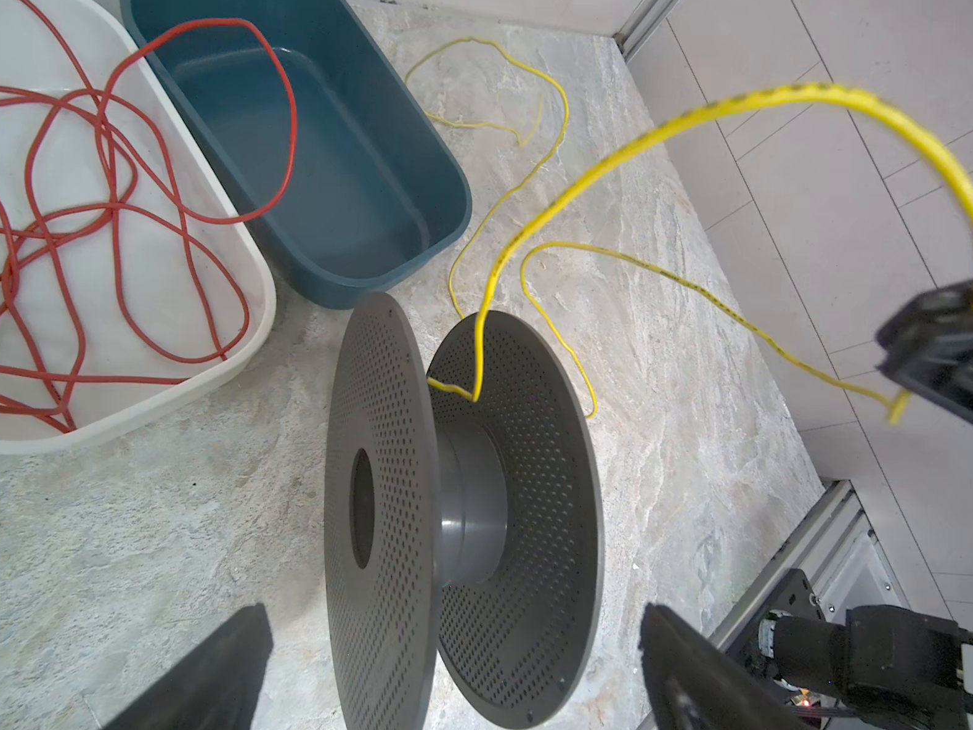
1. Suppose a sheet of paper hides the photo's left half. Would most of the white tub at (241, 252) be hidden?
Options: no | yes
yes
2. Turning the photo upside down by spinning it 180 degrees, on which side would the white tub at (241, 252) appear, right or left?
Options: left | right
right
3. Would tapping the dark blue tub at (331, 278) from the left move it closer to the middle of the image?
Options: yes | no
yes
